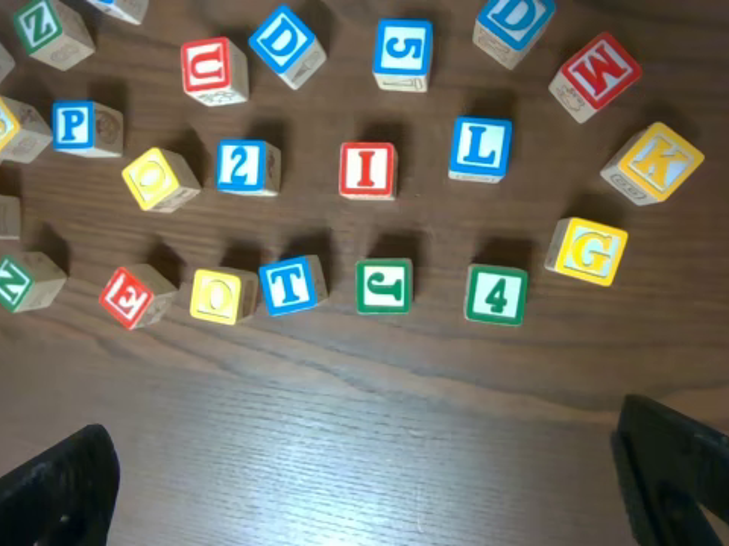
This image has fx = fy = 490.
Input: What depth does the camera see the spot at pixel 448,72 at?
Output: 0.296 meters.
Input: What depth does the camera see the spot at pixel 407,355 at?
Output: 0.310 meters.
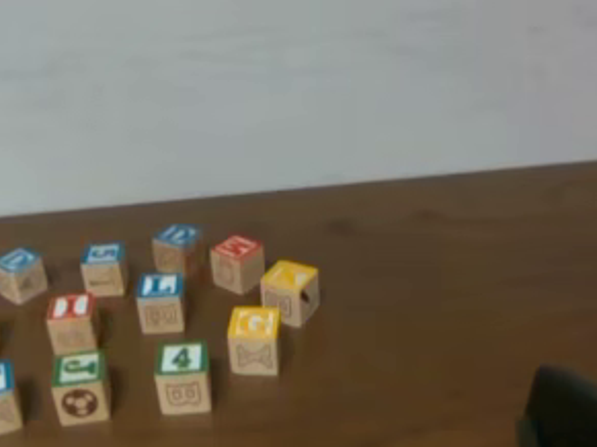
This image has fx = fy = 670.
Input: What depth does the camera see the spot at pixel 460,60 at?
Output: 0.618 meters.
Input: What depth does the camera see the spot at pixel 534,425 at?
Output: 0.101 meters.
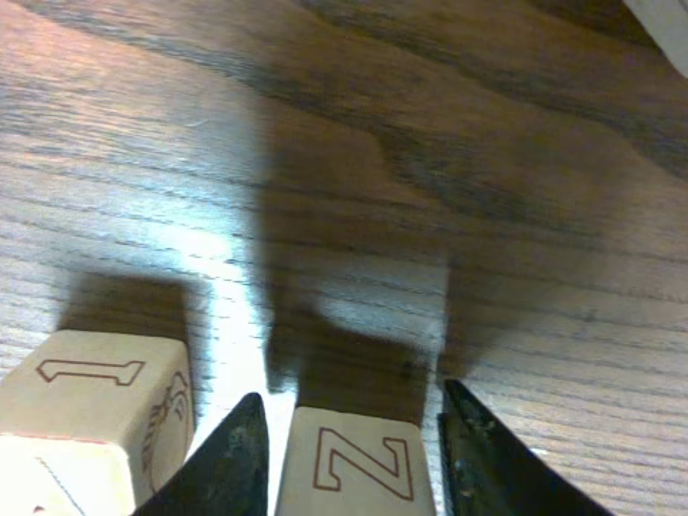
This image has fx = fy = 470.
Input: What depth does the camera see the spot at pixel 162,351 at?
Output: 0.094 meters.
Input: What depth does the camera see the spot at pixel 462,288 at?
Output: 0.093 meters.
